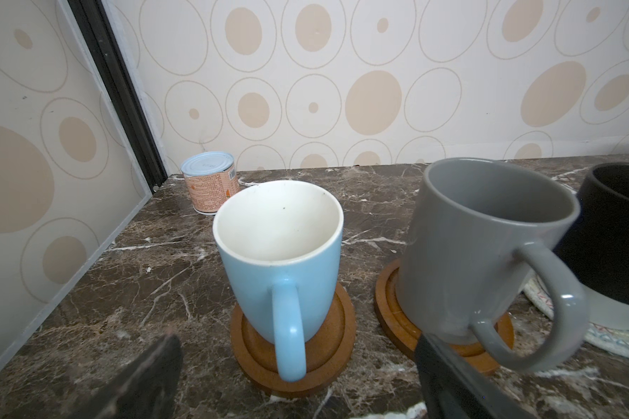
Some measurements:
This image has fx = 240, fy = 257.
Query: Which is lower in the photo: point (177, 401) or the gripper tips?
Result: Point (177, 401)
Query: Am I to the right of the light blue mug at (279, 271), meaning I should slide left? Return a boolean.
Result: True
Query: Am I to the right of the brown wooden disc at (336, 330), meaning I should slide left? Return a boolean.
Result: False
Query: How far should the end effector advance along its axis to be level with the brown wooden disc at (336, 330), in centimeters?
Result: 7.3cm
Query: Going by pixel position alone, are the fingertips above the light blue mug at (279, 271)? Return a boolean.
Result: False
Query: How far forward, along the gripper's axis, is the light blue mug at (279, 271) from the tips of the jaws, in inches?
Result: 1.3in
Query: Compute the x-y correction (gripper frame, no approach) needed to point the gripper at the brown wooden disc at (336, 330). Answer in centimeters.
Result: 3.1cm to the right, 8.5cm down
